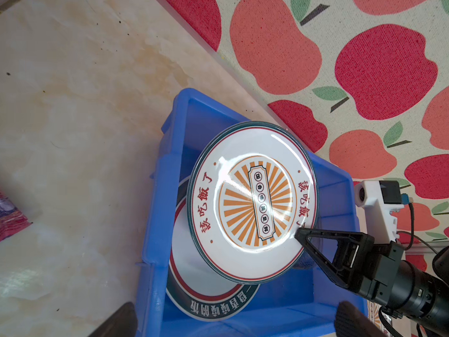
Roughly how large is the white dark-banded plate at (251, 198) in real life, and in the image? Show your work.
Actual span ≈ 17.7 cm
Edges: (241, 123), (263, 281)
Span in pixels = √((263 - 241)² + (281 - 123)²) = 160 px
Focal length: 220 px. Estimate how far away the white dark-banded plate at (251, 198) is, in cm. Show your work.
Distance = focal length × actual span / span in pixels = 220 × 17.7 / 160 = 24.3 cm
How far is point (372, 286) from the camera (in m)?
0.232
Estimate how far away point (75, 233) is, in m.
0.222
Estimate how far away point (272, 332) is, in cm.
23.9
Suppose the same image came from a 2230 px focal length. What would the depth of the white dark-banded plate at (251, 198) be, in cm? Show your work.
Distance = focal length × actual span / span in pixels = 2230 × 17.7 / 160 = 246.7 cm
